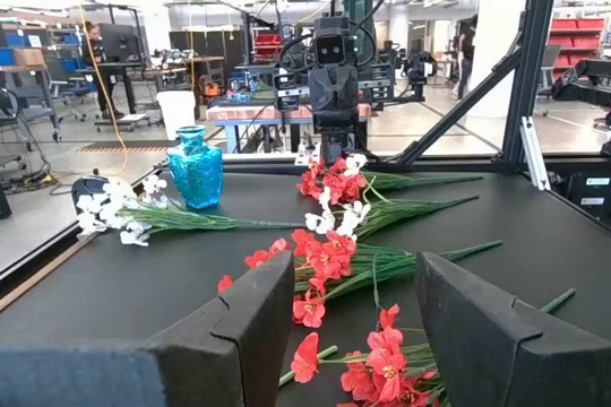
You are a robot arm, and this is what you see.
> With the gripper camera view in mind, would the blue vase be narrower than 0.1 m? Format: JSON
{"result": true}
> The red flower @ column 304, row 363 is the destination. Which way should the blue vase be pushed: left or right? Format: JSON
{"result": "right"}
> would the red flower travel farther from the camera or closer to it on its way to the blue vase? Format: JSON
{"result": "farther"}
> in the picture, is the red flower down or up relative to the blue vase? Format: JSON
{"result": "down"}
